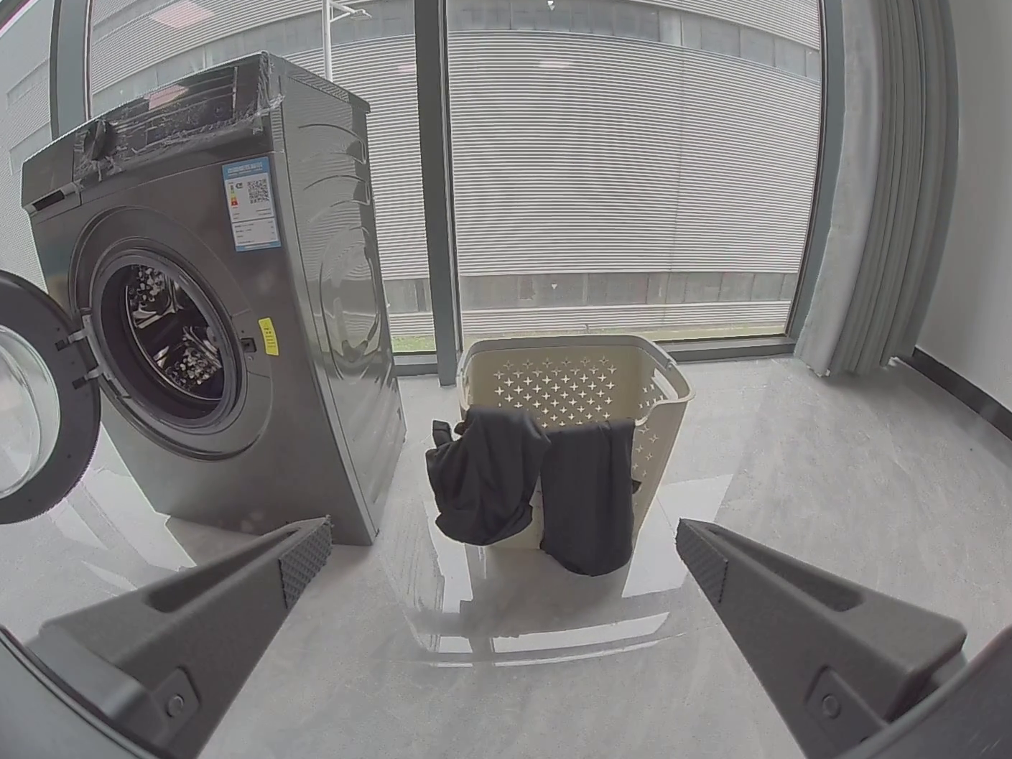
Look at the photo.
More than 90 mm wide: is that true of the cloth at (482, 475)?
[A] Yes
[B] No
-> [A] Yes
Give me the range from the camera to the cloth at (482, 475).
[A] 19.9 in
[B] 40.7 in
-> [A] 19.9 in
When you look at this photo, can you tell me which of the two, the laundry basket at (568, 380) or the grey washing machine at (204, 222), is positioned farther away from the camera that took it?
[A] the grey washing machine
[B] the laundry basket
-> [B] the laundry basket
